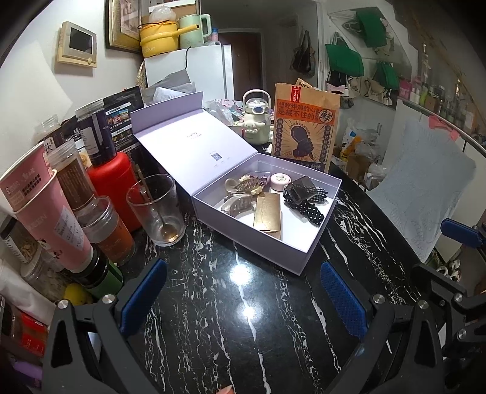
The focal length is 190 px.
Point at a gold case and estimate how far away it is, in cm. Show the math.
Location: (267, 214)
Endpoints: (255, 212), (280, 216)
Size in the image = sqrt((280 - 255)^2 + (216 - 212)^2) = 25 px
True size ≈ 4.5 cm
Depth = focal length * true size / size in the image = 190 * 4.5 / 25 = 34.2 cm
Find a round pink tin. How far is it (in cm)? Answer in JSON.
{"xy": [279, 181], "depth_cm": 41.5}
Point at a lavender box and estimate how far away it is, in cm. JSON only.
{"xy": [299, 250], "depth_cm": 23.4}
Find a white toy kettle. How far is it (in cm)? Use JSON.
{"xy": [257, 121], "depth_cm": 56.6}
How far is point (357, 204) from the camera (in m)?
0.384
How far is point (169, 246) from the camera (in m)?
0.318
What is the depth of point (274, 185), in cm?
42.0
